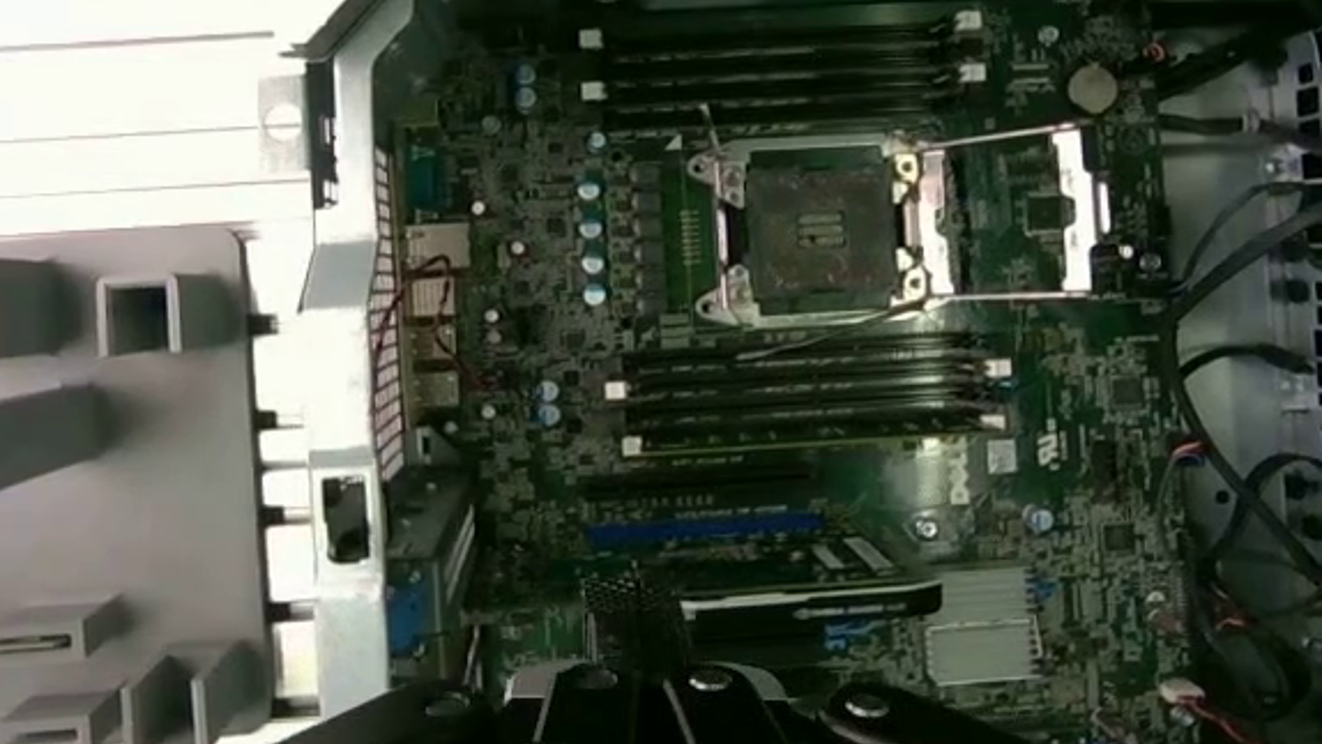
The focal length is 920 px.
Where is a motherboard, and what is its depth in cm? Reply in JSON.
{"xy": [777, 325], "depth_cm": 36.3}
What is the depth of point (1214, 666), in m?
0.36
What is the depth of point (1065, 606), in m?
0.36
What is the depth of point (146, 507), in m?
0.37
